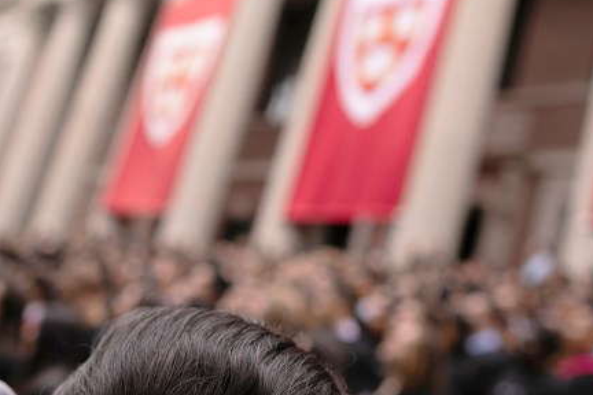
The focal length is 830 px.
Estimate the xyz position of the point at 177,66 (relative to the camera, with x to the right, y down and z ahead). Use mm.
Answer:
(-2540, -2798, 17453)

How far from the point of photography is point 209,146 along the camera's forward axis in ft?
63.3

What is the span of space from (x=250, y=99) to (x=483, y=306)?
44.3 feet

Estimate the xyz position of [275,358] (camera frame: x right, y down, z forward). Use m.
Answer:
(-0.03, 0.23, 1.23)

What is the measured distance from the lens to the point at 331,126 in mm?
13747

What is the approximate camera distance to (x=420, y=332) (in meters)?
5.20

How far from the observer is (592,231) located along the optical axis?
482 inches

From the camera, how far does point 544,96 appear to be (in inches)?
720

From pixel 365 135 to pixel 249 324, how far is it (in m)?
12.0

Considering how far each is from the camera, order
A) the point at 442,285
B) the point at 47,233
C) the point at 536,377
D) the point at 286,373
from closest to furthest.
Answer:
the point at 286,373, the point at 536,377, the point at 442,285, the point at 47,233

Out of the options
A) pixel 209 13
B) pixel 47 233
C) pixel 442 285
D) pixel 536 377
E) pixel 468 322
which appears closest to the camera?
pixel 536 377

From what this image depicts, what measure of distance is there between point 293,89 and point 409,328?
20.0 meters

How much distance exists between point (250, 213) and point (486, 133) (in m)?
7.41

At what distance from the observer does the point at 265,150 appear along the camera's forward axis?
2380cm

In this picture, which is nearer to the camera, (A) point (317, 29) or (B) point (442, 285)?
(B) point (442, 285)

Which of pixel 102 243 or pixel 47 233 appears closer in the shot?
pixel 102 243

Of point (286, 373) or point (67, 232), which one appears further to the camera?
point (67, 232)

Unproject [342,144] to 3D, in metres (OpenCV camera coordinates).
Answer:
(0.69, -0.85, 13.50)

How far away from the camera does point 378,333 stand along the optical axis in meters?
6.97

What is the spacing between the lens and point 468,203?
1857 cm

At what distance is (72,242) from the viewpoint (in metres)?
15.4

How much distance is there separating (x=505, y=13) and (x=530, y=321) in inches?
358

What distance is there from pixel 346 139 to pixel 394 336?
27.3ft
